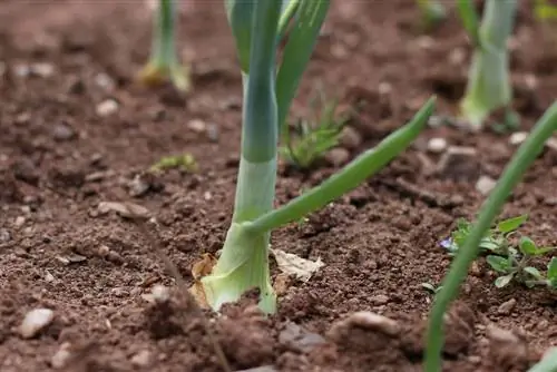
What's the distance to the dry leaf located at x=198, y=275 from the camera position?
[a] 71 cm
[b] 110 cm
[c] 170 cm
a
For the small stone located at x=367, y=323 and the spot at pixel x=392, y=199, whose distance to the camera is larger?
[a] the spot at pixel x=392, y=199
[b] the small stone located at x=367, y=323
a
Estimate the distance from the camera to the small green plant located at x=489, y=238.
[a] 73 cm
[b] 39 cm
a
What is the distance between the camera and the spot at pixel x=250, y=6?
[a] 39 cm
[b] 22 cm
[c] 68 cm
[d] 13 cm
c
Looking at this photo, what's the depth of the spot at pixel x=556, y=304?
[a] 140 cm
[b] 275 cm
[c] 71 cm
c
how far away is the spot at pixel x=230, y=305 from the camera in this shot
[a] 116 cm
[b] 201 cm
[c] 68 cm
[d] 39 cm
c
